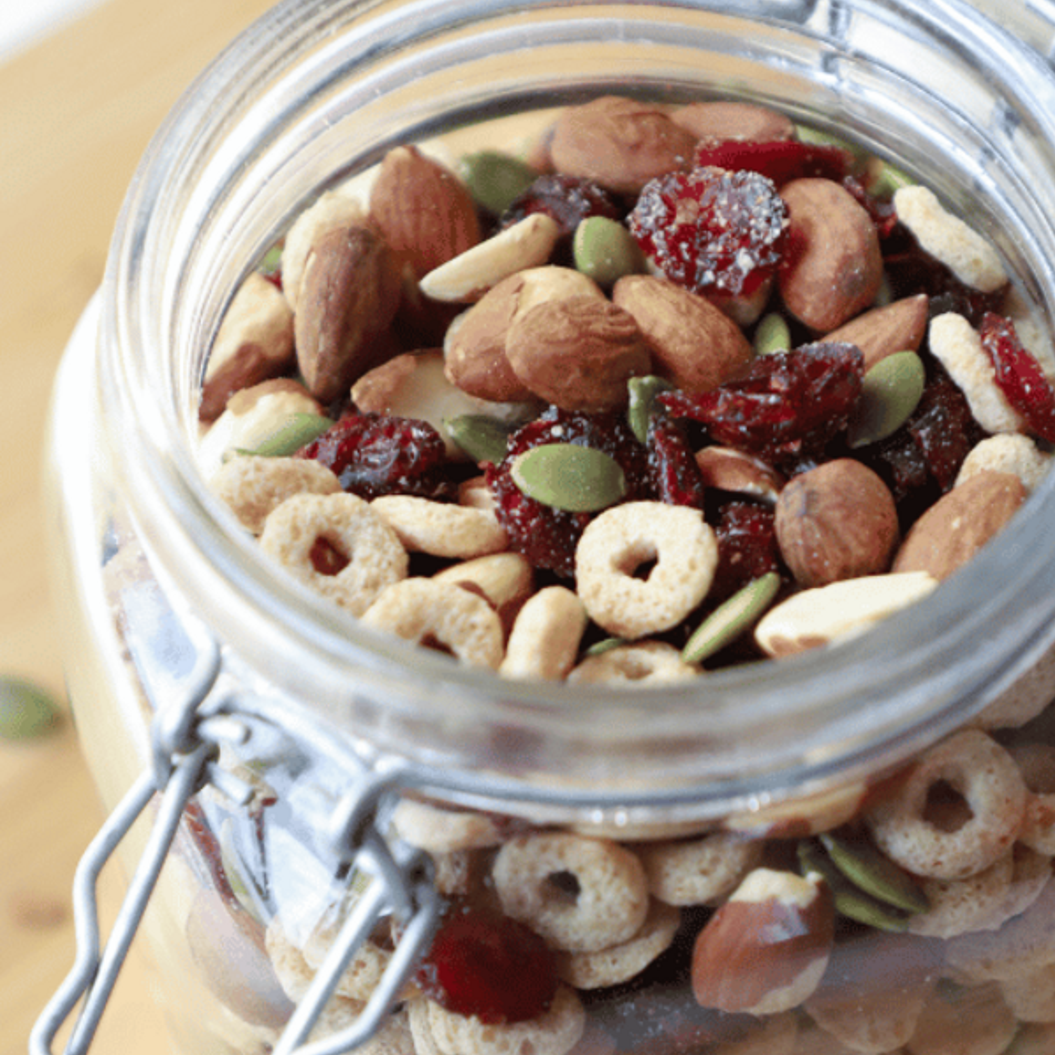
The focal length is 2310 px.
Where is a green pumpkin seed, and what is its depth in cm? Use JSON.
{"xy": [569, 478], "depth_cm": 22.2}
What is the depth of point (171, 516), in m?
0.204
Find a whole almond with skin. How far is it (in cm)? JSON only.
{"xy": [344, 309], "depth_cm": 23.8}
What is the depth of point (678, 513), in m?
0.217
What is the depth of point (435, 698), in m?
0.191
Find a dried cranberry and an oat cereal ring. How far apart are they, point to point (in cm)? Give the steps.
Dried cranberry: at (779, 402), depth ≈ 22.4 cm
Oat cereal ring: at (951, 809), depth ≈ 21.5 cm
Difference across the image ≈ 4.2 cm
Depth difference = 22.4 − 21.5 = 0.9 cm
Total distance = √(difference across the image² + depth difference²) = √(4.2² + 0.9²) = 4.3 cm
